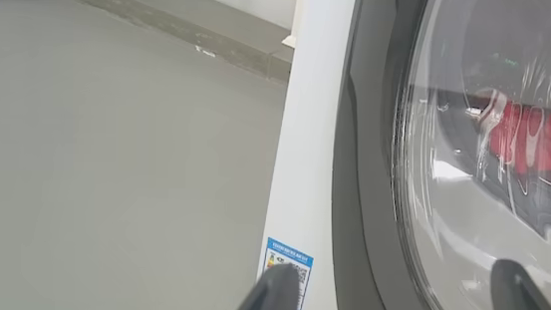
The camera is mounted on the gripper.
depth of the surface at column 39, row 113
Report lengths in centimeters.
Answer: 108.1 cm
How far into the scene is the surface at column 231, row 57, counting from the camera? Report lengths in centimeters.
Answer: 130.5 cm
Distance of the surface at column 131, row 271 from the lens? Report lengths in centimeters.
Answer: 75.3 cm
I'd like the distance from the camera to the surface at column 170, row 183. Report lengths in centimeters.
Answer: 93.9 cm
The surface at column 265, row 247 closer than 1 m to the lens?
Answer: Yep
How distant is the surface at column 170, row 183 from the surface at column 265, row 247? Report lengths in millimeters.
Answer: 348 mm
